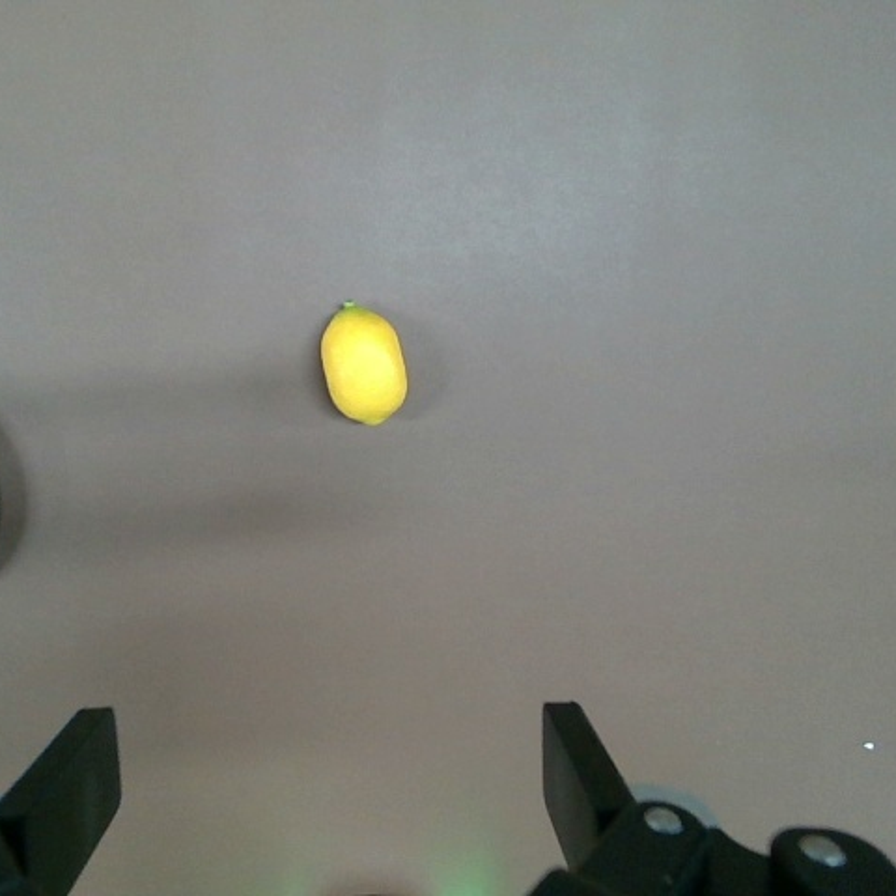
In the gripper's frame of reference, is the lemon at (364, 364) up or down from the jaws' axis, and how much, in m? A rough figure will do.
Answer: 0.08 metres up
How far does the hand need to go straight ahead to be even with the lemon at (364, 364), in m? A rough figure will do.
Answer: 0.36 metres
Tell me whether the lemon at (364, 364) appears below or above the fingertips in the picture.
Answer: above
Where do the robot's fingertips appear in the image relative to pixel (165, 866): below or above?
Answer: above
